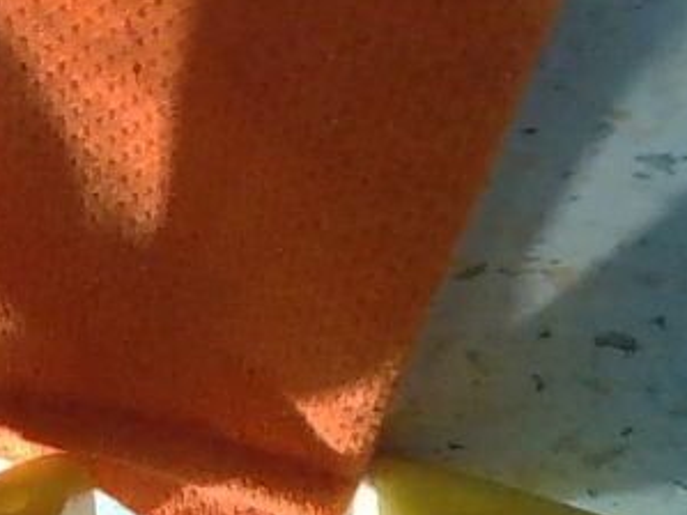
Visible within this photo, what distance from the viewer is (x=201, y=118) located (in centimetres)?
6.7

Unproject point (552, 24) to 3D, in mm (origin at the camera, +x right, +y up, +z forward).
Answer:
(14, 16, 62)

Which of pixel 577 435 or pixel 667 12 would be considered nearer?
pixel 667 12

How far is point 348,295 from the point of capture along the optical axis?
74 millimetres

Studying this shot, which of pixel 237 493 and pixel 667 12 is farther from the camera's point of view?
pixel 237 493

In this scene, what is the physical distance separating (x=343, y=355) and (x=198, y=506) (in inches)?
1.02

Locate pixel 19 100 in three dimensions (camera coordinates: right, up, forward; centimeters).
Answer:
(-2.5, 1.2, 6.7)

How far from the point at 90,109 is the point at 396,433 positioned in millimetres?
44

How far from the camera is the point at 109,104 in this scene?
2.61 inches

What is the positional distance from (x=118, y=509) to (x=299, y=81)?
2.50 inches

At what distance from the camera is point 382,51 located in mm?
62

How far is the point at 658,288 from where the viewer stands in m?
0.074

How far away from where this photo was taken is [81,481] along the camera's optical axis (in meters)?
0.085

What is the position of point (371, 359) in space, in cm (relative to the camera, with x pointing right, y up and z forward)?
(0.2, -0.8, 7.8)

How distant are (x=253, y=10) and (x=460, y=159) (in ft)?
0.061

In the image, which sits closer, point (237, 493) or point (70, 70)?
point (70, 70)

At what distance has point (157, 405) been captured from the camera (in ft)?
0.277

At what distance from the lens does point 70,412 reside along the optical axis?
0.280 feet

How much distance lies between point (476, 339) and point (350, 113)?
0.084 ft

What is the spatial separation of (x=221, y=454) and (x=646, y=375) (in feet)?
0.124

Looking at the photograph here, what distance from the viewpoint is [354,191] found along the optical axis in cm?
6.8
